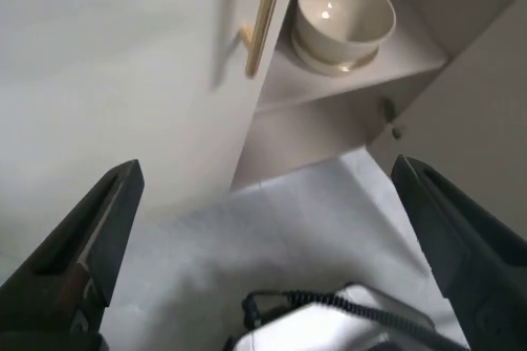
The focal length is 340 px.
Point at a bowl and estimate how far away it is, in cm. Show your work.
Location: (346, 19)
Edges: (292, 30), (393, 30)
Apparent span = 393 - 292 = 101 px
True span: about 15.0 cm
Depth = focal length * true span / apparent span = 340 * 15.0 / 101 = 50.5 cm
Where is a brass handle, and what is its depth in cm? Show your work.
Location: (253, 37)
Edges: (239, 28), (266, 35)
Apparent span = sqrt((266 - 239)^2 + (35 - 28)^2) = 28 px
True span: about 2.2 cm
Depth = focal length * true span / apparent span = 340 * 2.2 / 28 = 26.7 cm
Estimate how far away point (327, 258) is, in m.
0.84
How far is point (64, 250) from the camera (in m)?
0.09
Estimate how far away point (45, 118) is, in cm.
27.3
